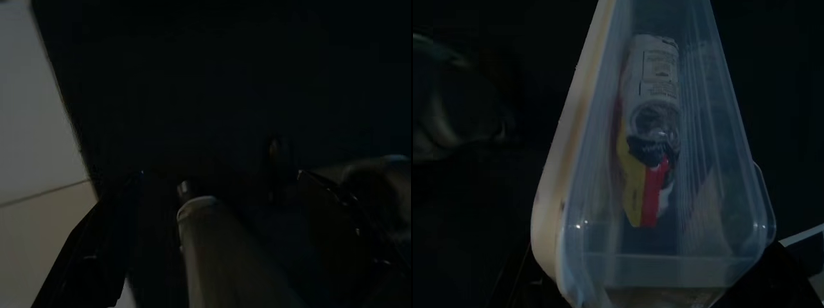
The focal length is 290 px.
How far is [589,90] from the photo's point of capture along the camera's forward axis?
10.1cm

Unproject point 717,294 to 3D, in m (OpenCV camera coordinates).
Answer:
(0.026, 0.037, 0.077)

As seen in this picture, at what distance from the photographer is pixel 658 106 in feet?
0.528

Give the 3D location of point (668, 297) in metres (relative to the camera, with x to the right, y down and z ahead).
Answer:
(0.013, 0.038, 0.078)

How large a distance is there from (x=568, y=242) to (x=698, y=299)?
0.041 meters

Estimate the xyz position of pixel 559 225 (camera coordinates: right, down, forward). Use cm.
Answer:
(-1.4, 1.6, 6.6)

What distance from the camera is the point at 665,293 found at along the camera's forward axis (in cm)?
7.6

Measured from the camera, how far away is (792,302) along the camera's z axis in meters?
0.066

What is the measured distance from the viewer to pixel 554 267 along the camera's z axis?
6.6 centimetres

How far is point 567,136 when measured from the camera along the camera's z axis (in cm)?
8.6

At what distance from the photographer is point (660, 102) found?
16.3cm

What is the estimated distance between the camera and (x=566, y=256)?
0.067 metres

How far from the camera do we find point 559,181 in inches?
2.93
